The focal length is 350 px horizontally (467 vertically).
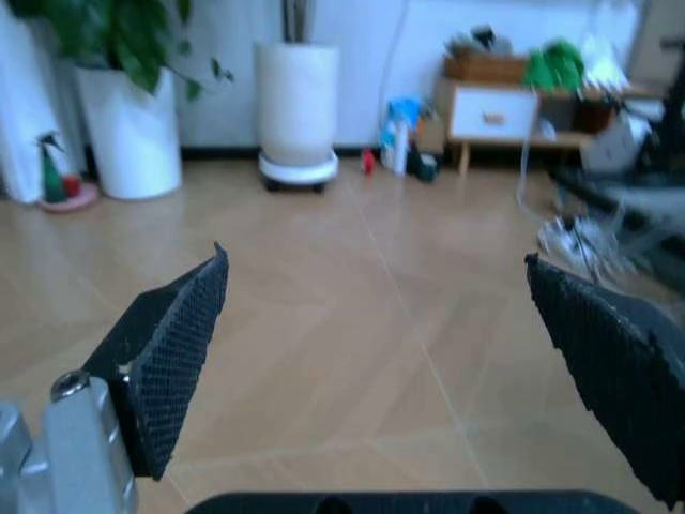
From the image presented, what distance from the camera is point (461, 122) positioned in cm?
190.4

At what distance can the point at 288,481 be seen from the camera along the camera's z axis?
64.9 cm

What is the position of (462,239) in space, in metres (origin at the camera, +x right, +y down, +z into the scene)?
(0.515, -0.062, 1.438)

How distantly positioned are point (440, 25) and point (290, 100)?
1.063 m

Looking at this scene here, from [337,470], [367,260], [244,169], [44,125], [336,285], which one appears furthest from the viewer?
[244,169]

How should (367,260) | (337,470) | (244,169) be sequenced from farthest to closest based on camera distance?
(244,169) > (367,260) > (337,470)

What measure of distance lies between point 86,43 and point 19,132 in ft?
1.608

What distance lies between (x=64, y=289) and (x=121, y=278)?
15.3cm

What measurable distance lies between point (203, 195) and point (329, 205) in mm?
603

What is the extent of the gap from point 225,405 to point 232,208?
36.19 inches

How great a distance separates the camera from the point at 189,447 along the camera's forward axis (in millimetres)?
692

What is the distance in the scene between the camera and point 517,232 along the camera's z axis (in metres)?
1.514

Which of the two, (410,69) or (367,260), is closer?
(367,260)

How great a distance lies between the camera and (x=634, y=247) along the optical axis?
1.257 meters

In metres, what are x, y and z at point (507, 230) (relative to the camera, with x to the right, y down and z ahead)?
(0.745, -0.094, 1.521)

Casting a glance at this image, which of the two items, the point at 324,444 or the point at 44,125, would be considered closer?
the point at 324,444

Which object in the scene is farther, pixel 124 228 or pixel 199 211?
pixel 199 211

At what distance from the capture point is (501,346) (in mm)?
968

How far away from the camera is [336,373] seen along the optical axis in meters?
0.858

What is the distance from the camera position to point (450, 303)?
3.608ft

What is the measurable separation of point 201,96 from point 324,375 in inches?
63.66

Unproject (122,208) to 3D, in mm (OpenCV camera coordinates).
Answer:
(-950, -168, 1511)

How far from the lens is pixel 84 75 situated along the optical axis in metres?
1.382
